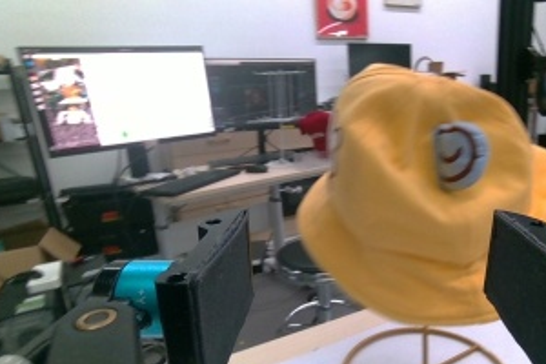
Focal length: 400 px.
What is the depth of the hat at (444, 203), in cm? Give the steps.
True size ≈ 15.9 cm
Endpoints: (404, 321), (483, 91)
Apparent size = √((483 − 404)² + (321 − 91)²) = 243 px
Distance from the camera = focal length × true size / apparent size = 400 × 15.9 / 243 = 26.2 cm
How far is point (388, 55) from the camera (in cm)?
338.4
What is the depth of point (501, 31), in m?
1.305
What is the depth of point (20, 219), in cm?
237.6
